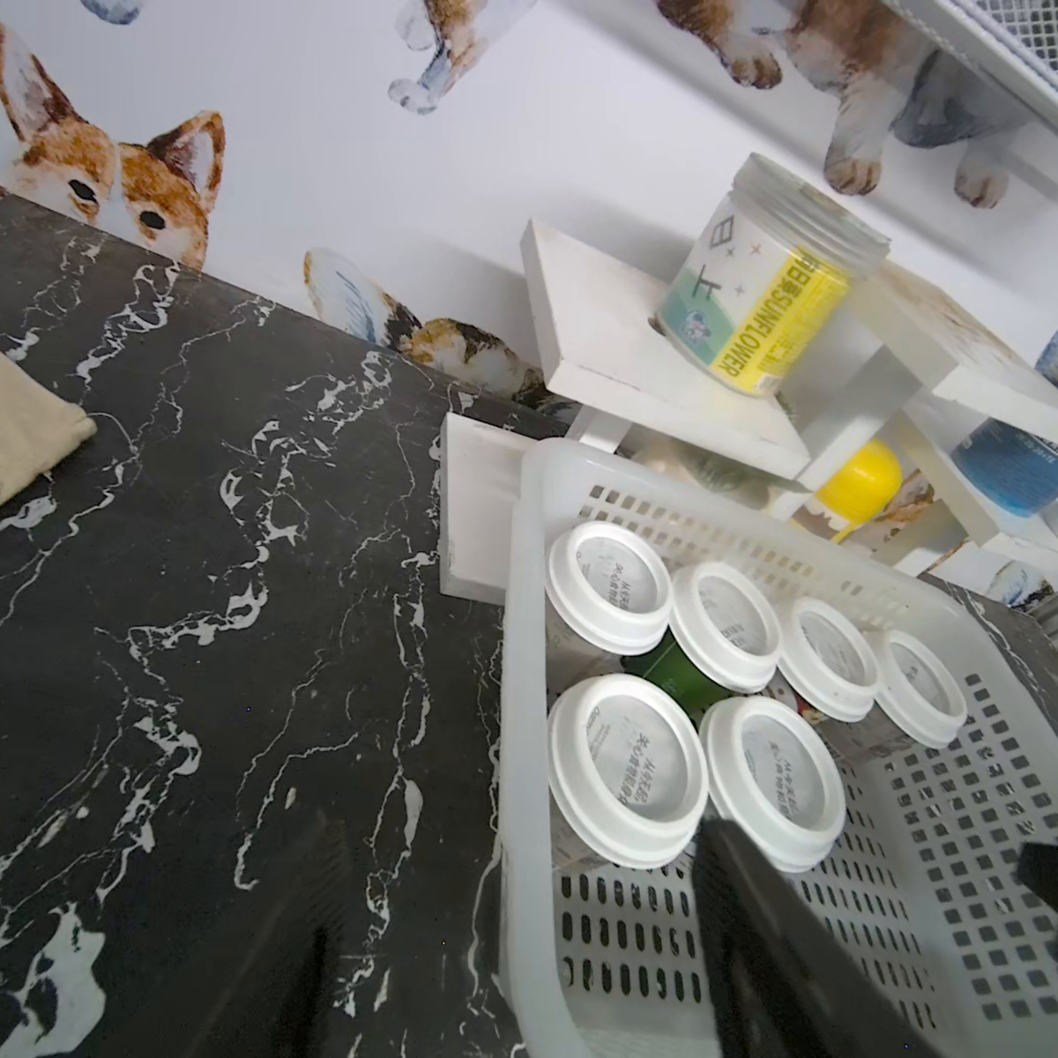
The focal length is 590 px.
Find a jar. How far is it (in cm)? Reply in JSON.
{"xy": [782, 251], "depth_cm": 28.1}
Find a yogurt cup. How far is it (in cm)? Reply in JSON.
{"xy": [623, 751], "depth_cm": 24.3}
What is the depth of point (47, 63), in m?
0.392
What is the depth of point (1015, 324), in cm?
50.9
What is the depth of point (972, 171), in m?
0.432
